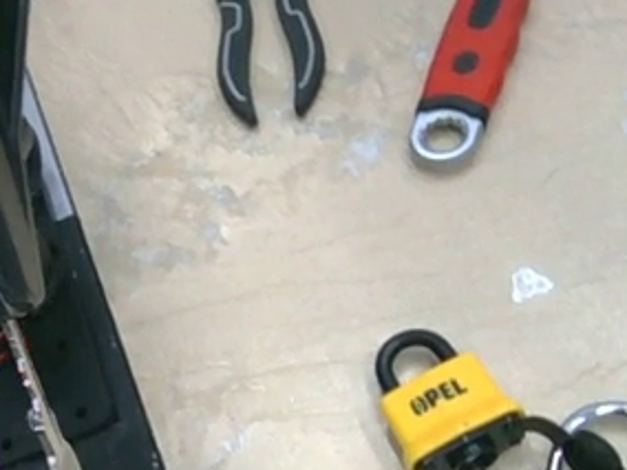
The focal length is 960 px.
Q: Is the spot at [47, 120] further back in the scene than the spot at [431, 285]? Return JSON.
A: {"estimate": true}
Q: How much farther from the camera is the spot at [442, 51] than the spot at [590, 316] in millimetres? Return JSON.
A: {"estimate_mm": 73}
Q: How far does the camera sit from the spot at [65, 424] in millimetres? Return JSON.
A: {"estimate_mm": 439}
Q: If I'm looking through this camera, how far away is the spot at [508, 126] in millimetres? Return JSON.
A: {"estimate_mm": 496}
Q: Depth estimate for the spot at [555, 62], please. Answer in millimetres. Return JSON.
A: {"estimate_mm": 511}
